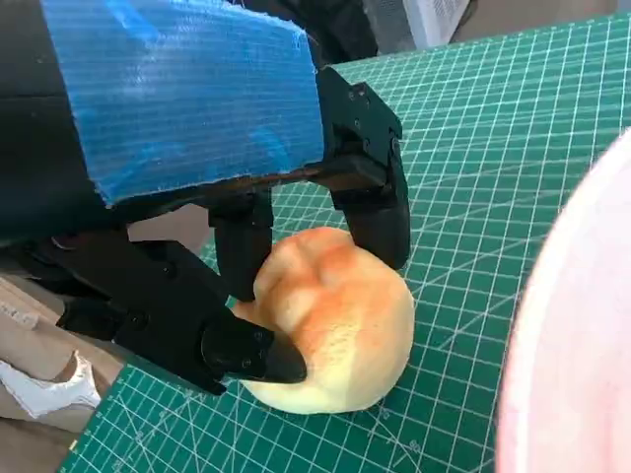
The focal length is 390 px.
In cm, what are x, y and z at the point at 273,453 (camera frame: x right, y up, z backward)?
(-1.7, -9.0, -16.0)

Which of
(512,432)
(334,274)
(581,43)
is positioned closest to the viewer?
(512,432)

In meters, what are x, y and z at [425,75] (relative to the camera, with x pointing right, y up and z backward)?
(0.080, 0.118, -0.278)

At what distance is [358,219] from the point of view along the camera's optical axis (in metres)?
0.13

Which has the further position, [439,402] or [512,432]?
[439,402]

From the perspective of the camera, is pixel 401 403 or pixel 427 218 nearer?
pixel 401 403

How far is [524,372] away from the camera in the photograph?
1.93 inches

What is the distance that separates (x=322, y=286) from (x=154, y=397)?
138 millimetres

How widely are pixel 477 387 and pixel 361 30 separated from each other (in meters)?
1.09

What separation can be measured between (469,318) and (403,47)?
4.900ft

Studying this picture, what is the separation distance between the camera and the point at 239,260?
13.6 centimetres

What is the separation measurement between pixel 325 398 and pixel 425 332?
60mm

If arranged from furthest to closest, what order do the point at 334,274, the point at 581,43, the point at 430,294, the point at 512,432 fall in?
the point at 581,43
the point at 430,294
the point at 334,274
the point at 512,432

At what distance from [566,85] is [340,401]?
0.21m

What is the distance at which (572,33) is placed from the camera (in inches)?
9.32

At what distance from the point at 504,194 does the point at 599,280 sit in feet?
0.44

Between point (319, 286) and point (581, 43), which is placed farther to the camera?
point (581, 43)

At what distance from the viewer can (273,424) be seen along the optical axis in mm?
168

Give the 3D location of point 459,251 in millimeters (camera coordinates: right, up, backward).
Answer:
(68, -6, -180)

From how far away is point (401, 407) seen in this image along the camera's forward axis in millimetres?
149

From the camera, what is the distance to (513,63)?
0.801ft

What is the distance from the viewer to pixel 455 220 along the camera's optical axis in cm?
19.2

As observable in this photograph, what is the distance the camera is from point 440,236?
0.621 feet
